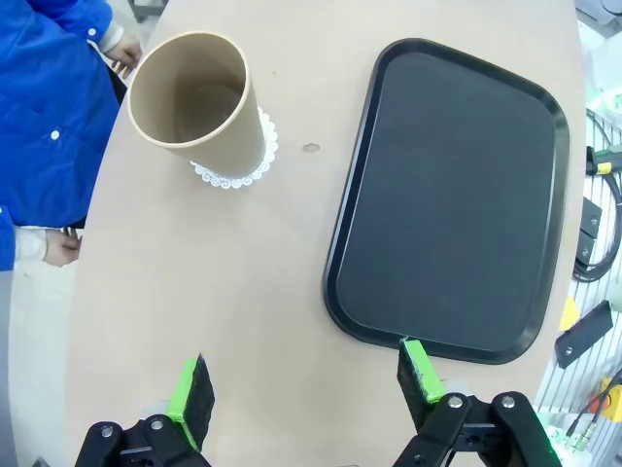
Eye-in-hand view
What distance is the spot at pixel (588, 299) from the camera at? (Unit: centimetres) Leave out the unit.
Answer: 49.7
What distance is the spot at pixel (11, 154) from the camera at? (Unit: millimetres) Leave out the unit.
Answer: 346
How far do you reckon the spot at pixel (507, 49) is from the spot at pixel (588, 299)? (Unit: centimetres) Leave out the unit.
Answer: 46.3
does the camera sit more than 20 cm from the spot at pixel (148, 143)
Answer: Yes
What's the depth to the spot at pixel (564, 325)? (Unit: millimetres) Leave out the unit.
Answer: 477
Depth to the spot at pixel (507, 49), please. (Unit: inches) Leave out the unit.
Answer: 14.3
